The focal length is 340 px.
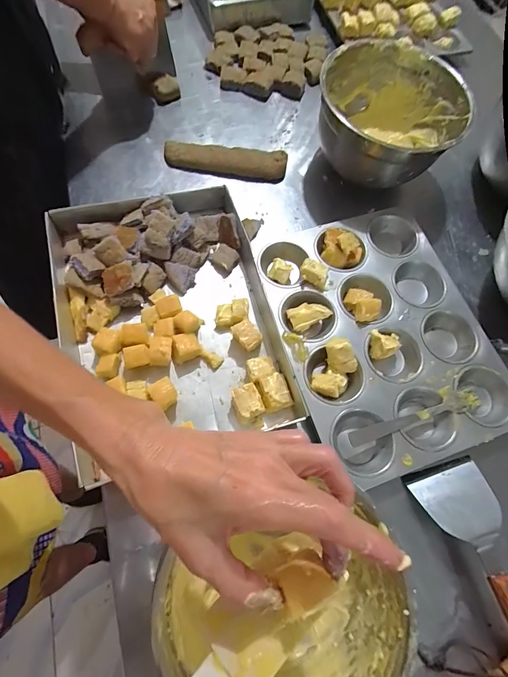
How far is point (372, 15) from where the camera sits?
631 mm

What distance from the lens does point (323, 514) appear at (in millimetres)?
164

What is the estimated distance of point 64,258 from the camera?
448mm

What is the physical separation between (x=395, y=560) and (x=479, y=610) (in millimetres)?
302

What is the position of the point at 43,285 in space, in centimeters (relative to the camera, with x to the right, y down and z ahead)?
(-38.3, -9.7, 62.4)

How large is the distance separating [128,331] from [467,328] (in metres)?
0.422

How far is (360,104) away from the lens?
55.7 centimetres

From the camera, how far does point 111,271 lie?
41.7 centimetres

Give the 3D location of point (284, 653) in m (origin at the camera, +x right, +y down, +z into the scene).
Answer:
(0.017, 0.179, 0.194)

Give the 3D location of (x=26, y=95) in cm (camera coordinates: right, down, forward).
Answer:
(-25.6, -27.4, 38.6)

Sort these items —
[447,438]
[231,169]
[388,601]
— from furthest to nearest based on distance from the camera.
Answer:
[231,169] > [447,438] > [388,601]

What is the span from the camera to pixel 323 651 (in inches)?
11.89

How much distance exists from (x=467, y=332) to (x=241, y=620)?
15.97 inches

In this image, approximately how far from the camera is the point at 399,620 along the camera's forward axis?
0.263 m

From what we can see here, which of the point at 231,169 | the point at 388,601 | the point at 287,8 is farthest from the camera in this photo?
the point at 287,8

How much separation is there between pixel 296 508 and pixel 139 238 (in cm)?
38.5

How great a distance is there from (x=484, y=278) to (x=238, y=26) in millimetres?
639

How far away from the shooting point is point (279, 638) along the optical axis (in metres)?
0.198

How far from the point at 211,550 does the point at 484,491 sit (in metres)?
0.346

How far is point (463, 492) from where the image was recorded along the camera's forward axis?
378 mm

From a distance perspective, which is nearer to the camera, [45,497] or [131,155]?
[45,497]

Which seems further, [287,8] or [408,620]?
[287,8]

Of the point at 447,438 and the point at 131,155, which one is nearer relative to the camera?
the point at 447,438
